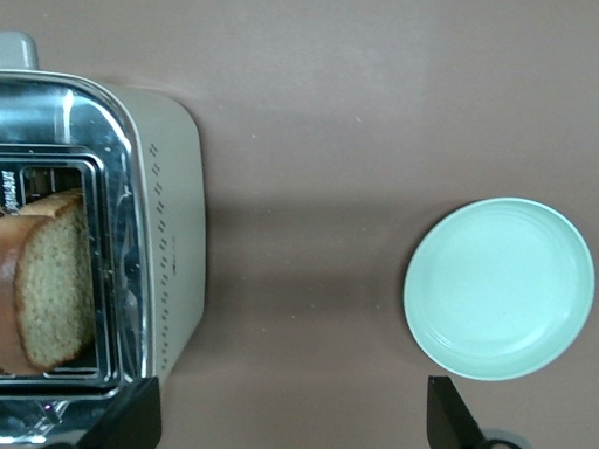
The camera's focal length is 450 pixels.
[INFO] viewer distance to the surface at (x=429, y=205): 46 cm.
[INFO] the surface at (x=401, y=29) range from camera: 43 cm.
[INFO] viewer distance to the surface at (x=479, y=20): 42 cm.
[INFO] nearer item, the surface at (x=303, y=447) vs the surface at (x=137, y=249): The surface at (x=137, y=249).
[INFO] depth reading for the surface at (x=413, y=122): 45 cm.
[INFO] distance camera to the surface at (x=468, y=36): 43 cm.
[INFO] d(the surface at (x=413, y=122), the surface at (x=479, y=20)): 12 cm.
